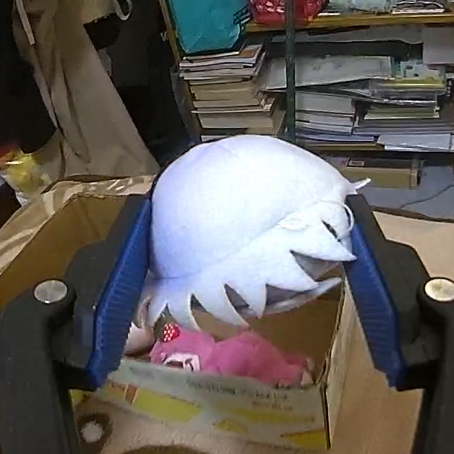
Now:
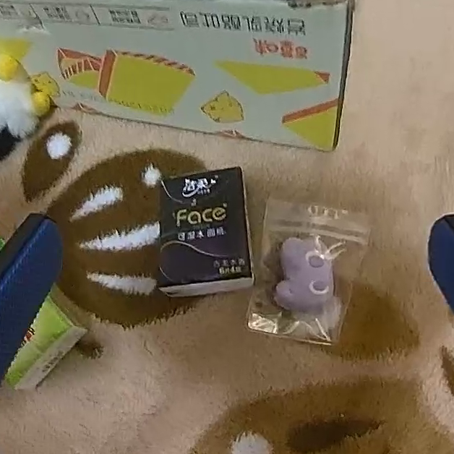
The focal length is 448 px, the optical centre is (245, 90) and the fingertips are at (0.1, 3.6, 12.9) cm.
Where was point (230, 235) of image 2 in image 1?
out of view
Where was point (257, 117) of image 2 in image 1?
[259, 433]
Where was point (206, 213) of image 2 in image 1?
out of view
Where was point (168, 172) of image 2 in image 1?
out of view
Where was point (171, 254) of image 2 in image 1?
out of view
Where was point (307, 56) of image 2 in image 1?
[293, 410]
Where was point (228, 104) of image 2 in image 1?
[233, 424]
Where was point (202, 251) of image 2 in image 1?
out of view
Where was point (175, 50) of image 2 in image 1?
[185, 395]
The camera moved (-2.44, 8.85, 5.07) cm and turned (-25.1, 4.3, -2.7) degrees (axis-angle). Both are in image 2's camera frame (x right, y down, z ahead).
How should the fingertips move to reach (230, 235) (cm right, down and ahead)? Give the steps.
Match in image 1: out of view, so can't triangulate
Depth ≈ 21.1 cm
Right of the camera ≈ -0.8 cm
Down from the camera ≈ 7.1 cm
Offset = (right, down, depth) - fingertips = (-0.8, 7.1, 21.1) - (0.1, 3.6, 12.9) = (-0.9, 3.5, 8.2) cm
Would closing now pinch that exact spot? no
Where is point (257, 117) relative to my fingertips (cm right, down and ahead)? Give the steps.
Match in image 1: (259, 433)
Lens distortion: too large to triangulate
Depth ≈ 24.5 cm
Right of the camera = (x - centre x) * depth / focal length = (257 - 245) * 24.5 / 448 = 0.7 cm
Down from the camera = (y - centre y) * depth / focal length = (117 - 90) * 24.5 / 448 = 1.5 cm
Offset = (right, down, depth) - fingertips = (0.7, 1.5, 24.5) - (0.1, 3.6, 12.9) = (0.6, -2.1, 11.6) cm
Would closing now pinch that exact spot? no
